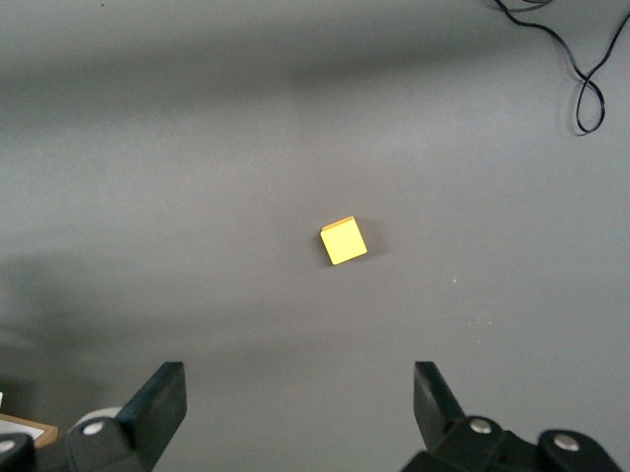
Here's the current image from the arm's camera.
Would pixel (535, 391) be more than 1000 mm from the camera in this shot?
[A] No [B] Yes
Answer: [A] No
Need depth of pixel (22, 122) from the camera.
[A] 1053 mm [B] 337 mm [C] 1864 mm [D] 595 mm
Answer: [D] 595 mm
how far away is pixel (84, 278) from the camera in this shot
[A] 624 mm [B] 401 mm [C] 1515 mm [D] 973 mm
Answer: [A] 624 mm
